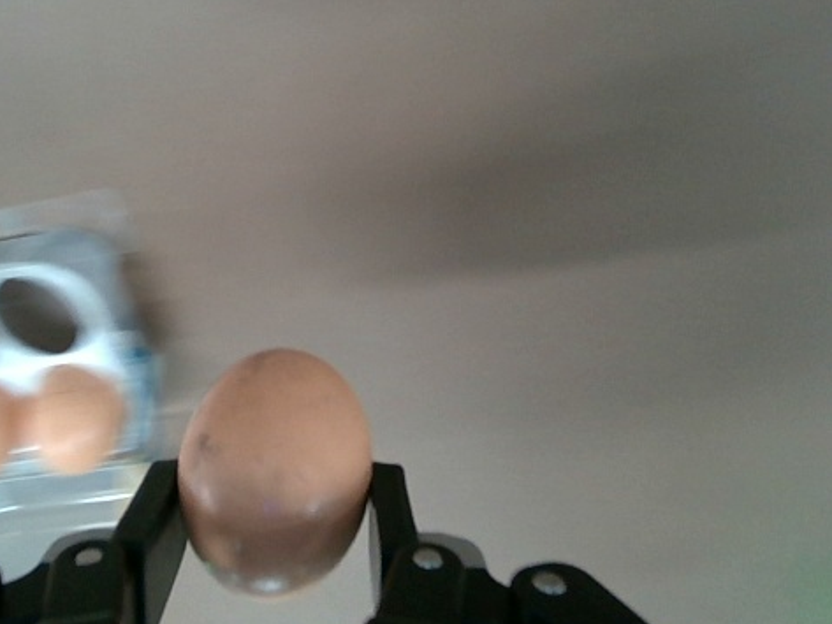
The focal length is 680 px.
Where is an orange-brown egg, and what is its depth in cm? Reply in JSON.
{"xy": [275, 461], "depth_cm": 13.6}
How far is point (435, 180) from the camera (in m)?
0.265
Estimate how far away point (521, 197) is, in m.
0.268
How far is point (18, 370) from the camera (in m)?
0.280
